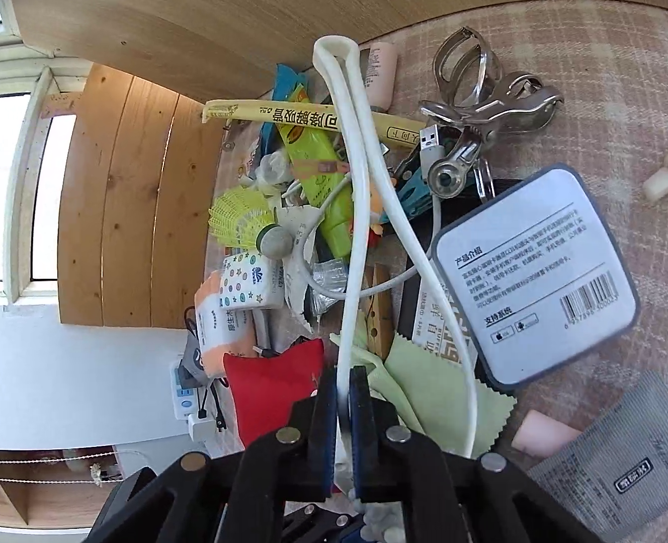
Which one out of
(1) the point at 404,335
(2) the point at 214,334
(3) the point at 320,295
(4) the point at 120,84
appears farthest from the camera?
(4) the point at 120,84

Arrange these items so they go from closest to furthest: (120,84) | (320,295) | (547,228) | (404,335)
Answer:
1. (547,228)
2. (404,335)
3. (320,295)
4. (120,84)

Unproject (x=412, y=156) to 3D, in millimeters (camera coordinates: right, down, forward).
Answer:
(42, -63, 156)

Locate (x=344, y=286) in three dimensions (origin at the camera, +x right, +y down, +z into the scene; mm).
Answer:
(6, 9, 193)

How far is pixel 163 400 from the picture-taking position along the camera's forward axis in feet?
1.652

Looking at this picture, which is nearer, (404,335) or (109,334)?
(404,335)

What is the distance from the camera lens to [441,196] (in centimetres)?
13.6

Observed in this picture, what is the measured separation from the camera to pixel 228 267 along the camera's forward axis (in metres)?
0.292

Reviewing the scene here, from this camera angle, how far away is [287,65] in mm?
270

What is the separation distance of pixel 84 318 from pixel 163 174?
10.77 inches

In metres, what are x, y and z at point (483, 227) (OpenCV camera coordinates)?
(0.054, -0.017, 0.104)

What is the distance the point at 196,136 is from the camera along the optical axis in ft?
1.408

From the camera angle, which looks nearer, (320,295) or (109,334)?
(320,295)

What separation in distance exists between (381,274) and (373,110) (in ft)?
0.360

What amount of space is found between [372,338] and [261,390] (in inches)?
3.71

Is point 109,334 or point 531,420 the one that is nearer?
point 531,420

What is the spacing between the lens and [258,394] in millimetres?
213

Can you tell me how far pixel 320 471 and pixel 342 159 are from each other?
184mm

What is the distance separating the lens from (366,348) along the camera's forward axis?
0.610 feet

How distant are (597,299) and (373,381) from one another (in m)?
0.125

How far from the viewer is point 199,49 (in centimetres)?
25.3

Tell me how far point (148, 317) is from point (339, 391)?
1.514ft

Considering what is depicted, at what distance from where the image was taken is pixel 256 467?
0.208 ft
